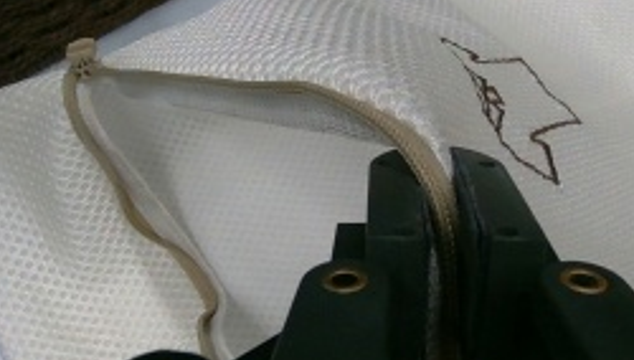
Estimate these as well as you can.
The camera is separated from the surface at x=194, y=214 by 9.2 in.
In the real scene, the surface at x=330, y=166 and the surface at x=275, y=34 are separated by 3.7 in, point to point.
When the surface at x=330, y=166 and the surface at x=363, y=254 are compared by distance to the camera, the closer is the surface at x=363, y=254.
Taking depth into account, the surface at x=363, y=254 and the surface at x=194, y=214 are 6.2 in apart.
